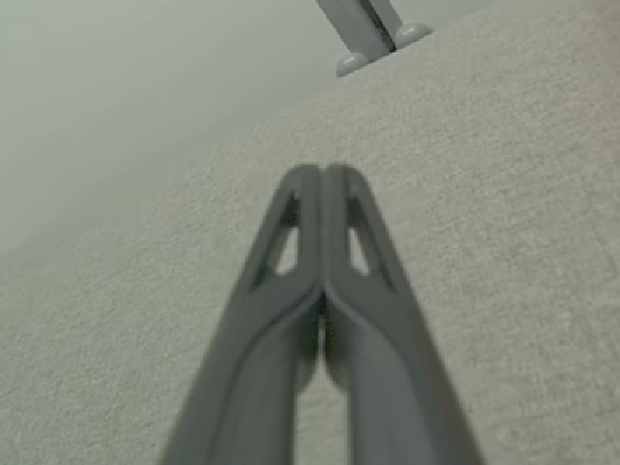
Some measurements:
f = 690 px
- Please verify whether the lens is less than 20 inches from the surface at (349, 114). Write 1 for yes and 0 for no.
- 1
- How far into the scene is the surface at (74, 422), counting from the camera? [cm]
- The depth is 31.0 centimetres.
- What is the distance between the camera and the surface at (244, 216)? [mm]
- Its depth is about 356 millimetres.
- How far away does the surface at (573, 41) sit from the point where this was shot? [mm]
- 305 millimetres from the camera.
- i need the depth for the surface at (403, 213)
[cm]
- It's 28.2 centimetres away.
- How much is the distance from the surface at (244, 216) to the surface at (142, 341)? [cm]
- Best guess: 7.8 centimetres.
